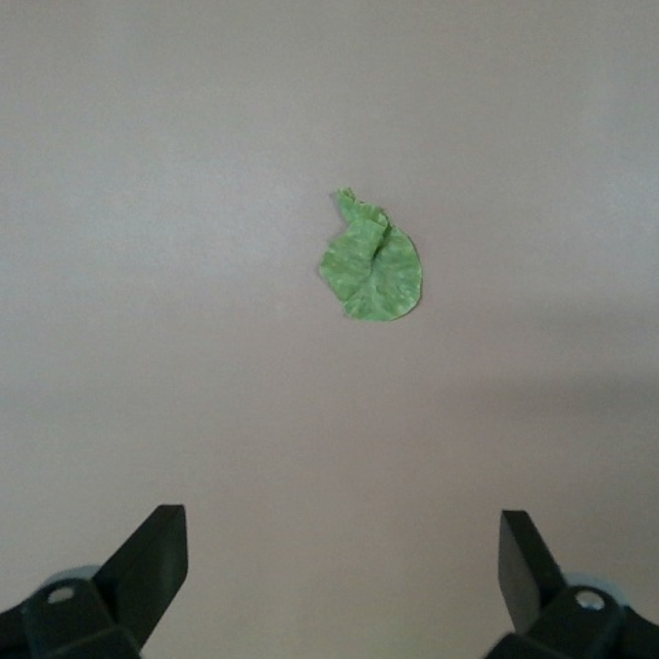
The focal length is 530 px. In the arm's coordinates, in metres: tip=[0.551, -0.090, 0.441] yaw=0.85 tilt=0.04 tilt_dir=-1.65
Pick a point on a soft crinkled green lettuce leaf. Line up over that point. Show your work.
Soft crinkled green lettuce leaf: pixel (371, 268)
Spot straight below the gripper: (382, 346)
Gap right in the picture: about -0.011 m
Gap up in the picture: about 0.088 m
Picture right, in the arm's axes = (cos(yaw), sin(yaw)) = (cos(0.85), sin(0.85)) = (0.660, 0.751)
Picture up, in the arm's axes = (-sin(yaw), cos(yaw)) = (-0.751, 0.660)
Move = gap right * picture right + gap up * picture up = -0.011 * (0.660, 0.751) + 0.088 * (-0.751, 0.660) = (-0.073, 0.050) m
Target = tip + move = (0.551, -0.090) + (-0.073, 0.050) = (0.478, -0.040) m
Length of the move = sqrt((-0.073)^2 + 0.050^2) = 0.088 m
Lined up before the move (within 0.02 m)? 0.088 >= 0.02, so no
